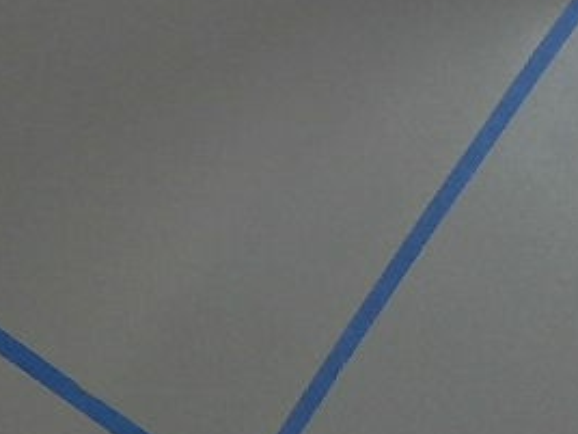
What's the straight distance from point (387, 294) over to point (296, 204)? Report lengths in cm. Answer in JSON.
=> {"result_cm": 6.5}
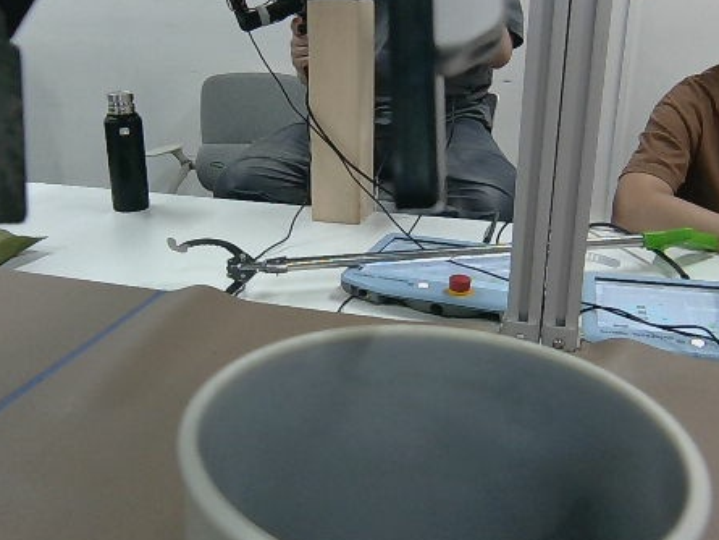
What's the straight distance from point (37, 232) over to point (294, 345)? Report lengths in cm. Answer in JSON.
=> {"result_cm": 130.4}
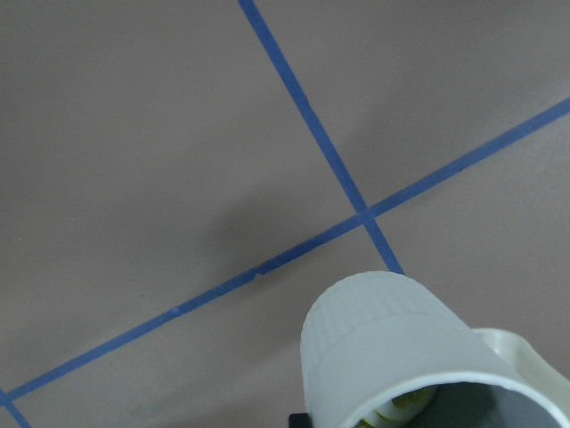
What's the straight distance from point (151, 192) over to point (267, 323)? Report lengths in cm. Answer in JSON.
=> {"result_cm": 14.7}
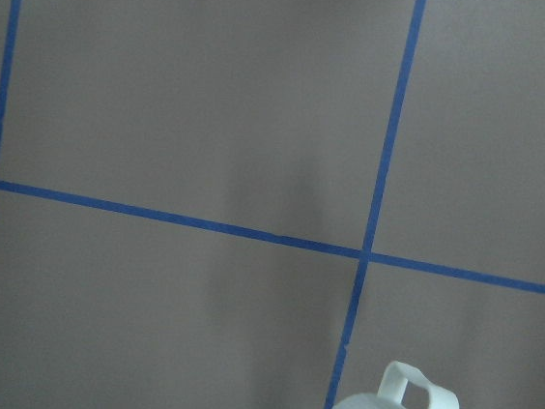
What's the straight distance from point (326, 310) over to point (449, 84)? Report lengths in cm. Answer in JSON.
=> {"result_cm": 26.3}
